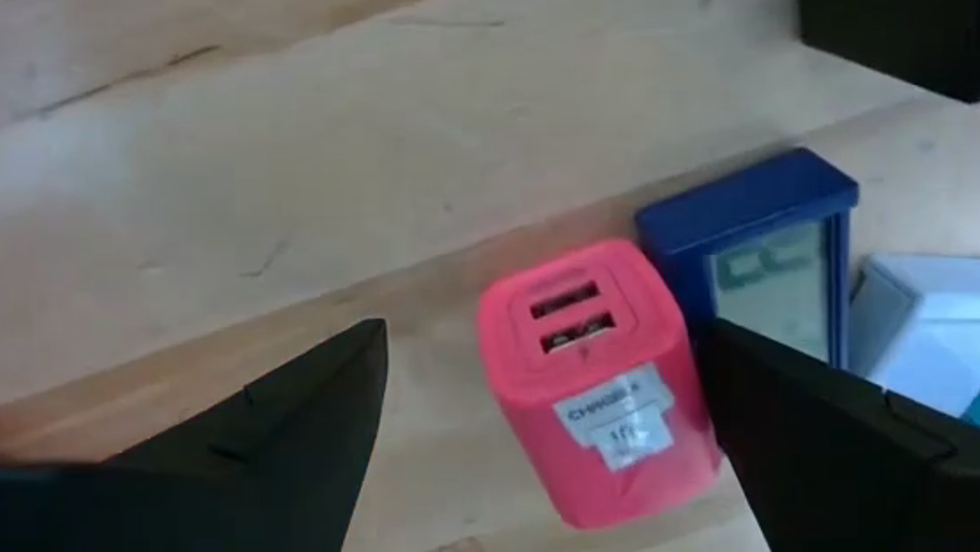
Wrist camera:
1. Is the white block seen at (940, 322) left or right of the fingertips from this viewpoint?
right
2. For the pink block seen at (597, 384) to end up at the white block seen at (940, 322), does it shift right or left?
right
3. Would the gripper be moving toward the black block seen at (933, 4) if it shifted to the right? True or false?
true
4. Picture-wise, does getting the white block seen at (940, 322) to the black block seen at (933, 4) require moving it down or up?
up
5. Does the black block seen at (933, 4) lie closer to the camera than the white block seen at (940, 322), or farther from it?
closer
6. If the robot picked up the pink block seen at (597, 384), which way would it have to carry it in the image to reach the black block seen at (933, 4), down or up?
up
